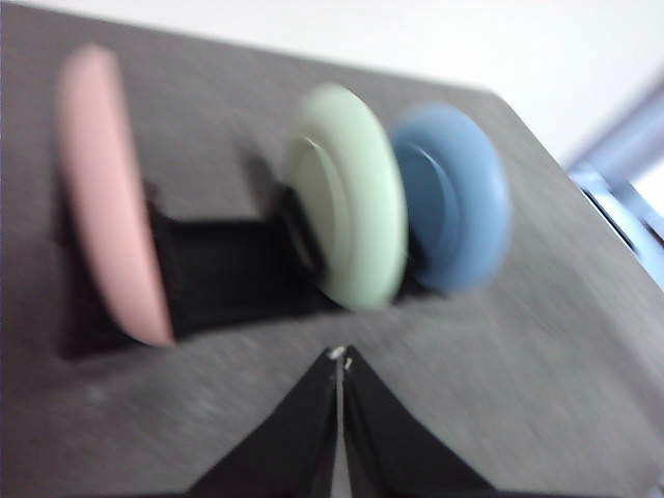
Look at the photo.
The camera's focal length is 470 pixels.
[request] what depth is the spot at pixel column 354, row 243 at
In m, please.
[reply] 0.340 meters
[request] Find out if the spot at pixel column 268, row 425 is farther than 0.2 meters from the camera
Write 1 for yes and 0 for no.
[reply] 0
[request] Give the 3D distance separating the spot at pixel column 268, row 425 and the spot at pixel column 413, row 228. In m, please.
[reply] 0.364 meters
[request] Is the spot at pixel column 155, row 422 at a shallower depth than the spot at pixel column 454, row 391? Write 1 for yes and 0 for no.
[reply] 1
